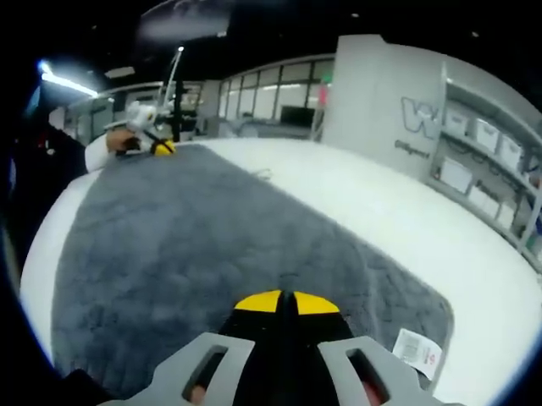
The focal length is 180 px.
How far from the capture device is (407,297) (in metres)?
0.110

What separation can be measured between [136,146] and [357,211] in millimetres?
554

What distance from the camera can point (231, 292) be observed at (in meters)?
0.104

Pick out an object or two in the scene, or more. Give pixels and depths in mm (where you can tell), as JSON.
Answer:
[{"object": "white label", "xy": [414, 348]}, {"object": "towel", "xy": [186, 246], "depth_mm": 131}]

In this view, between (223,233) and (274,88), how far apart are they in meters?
4.811

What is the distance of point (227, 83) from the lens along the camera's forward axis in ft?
15.494

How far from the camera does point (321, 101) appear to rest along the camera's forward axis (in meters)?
2.256

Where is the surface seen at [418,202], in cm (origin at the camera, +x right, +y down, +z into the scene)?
(35.2, -2.0, 36.7)

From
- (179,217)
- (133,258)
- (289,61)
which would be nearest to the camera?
(133,258)

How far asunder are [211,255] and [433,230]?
1.155ft

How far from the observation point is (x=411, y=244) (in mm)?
199

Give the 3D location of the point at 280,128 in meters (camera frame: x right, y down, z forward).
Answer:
(-0.022, -1.118, 2.294)

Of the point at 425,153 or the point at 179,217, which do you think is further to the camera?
the point at 425,153

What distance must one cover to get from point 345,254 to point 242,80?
6121mm

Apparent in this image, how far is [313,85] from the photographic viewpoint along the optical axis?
10.091 ft

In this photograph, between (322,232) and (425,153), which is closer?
(322,232)

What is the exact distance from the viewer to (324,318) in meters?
0.077

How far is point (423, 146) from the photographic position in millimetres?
1667
